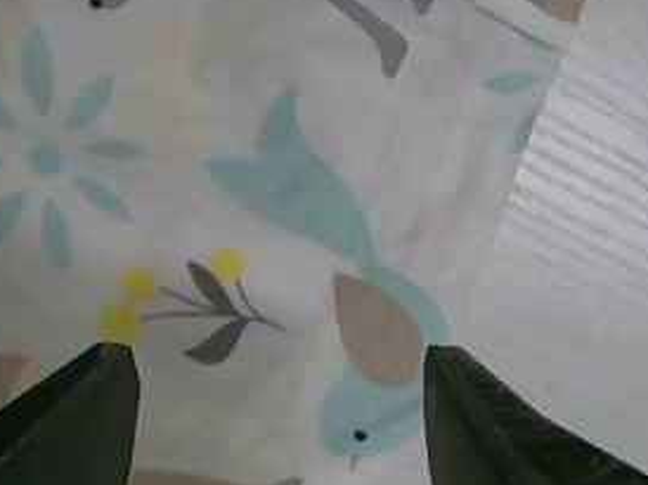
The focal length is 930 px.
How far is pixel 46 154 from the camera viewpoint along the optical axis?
0.176 metres

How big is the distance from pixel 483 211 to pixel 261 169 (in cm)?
4.7

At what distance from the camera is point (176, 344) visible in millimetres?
184

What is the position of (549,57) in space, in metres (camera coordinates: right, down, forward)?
(0.046, -0.038, 0.192)

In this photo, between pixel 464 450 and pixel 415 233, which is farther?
pixel 415 233

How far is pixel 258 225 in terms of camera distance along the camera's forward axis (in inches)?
7.27

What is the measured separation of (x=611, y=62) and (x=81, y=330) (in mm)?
121

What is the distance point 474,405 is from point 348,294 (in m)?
0.079

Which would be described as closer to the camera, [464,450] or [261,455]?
[464,450]

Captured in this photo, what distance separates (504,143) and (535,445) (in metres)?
0.104

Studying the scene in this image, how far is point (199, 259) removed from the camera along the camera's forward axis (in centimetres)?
18.3

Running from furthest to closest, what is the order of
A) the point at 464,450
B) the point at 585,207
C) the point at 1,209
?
the point at 585,207, the point at 1,209, the point at 464,450

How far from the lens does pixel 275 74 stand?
18.2 cm

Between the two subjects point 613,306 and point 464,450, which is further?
point 613,306

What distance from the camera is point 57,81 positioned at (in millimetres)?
174

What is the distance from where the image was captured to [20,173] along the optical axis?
0.175 m

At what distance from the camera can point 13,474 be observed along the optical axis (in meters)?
0.090

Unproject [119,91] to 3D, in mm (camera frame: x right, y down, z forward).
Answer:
(-39, -29, 177)

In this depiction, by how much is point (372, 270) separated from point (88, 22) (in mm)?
74

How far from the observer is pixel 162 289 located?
182 millimetres

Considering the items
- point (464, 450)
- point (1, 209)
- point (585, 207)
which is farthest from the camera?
point (585, 207)

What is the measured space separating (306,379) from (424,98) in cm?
6.2

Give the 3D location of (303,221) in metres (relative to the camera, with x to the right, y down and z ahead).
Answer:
(-0.004, -0.004, 0.186)
